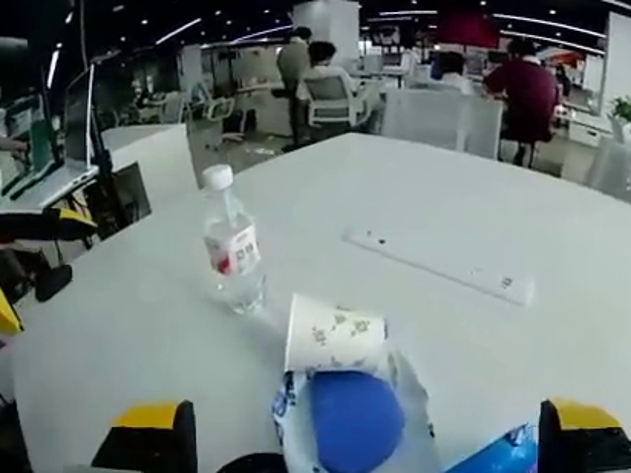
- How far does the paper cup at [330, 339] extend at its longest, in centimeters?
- 8 centimeters
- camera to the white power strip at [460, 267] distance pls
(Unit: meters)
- 0.46 meters
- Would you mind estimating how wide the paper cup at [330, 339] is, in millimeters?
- 54 millimeters
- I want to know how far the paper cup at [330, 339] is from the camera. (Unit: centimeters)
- 26 centimeters
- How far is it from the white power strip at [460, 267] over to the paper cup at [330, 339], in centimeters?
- 27 centimeters
